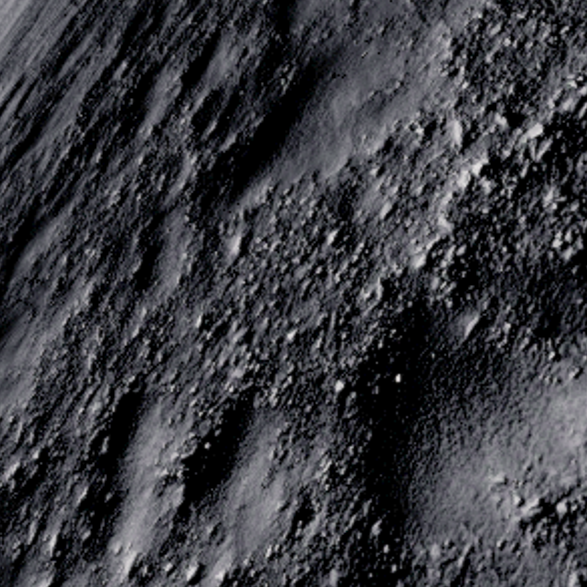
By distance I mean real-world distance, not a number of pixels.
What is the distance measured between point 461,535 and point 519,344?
0.78 meters

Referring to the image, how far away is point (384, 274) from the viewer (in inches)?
131

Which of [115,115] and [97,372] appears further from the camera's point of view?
[115,115]

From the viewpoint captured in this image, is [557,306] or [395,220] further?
[395,220]

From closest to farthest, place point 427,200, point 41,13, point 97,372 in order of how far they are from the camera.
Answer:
1. point 427,200
2. point 97,372
3. point 41,13

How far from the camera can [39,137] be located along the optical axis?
8820 millimetres

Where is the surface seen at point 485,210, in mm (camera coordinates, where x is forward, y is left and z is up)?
(3094, -896, 393)

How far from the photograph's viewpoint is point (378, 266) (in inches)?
133

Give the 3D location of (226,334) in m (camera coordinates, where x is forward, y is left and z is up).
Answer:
(3.96, 0.43, -0.25)

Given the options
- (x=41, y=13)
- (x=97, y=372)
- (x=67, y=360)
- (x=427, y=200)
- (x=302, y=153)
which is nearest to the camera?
(x=427, y=200)

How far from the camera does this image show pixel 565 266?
8.80 ft

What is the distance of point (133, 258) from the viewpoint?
5.26m

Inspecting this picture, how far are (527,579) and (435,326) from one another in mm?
1118

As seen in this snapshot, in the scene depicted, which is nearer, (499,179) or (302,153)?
(499,179)

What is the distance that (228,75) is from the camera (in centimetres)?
567

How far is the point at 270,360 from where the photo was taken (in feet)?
11.7

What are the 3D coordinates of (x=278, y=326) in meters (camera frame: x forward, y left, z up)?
(3.67, 0.10, -0.19)

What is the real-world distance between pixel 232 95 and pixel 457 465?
3.89m

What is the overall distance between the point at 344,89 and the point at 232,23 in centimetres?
234

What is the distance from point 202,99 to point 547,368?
427 centimetres

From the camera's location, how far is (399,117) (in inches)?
152

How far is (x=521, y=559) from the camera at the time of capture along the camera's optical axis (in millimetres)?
2251

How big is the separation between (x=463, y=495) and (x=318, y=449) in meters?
0.78
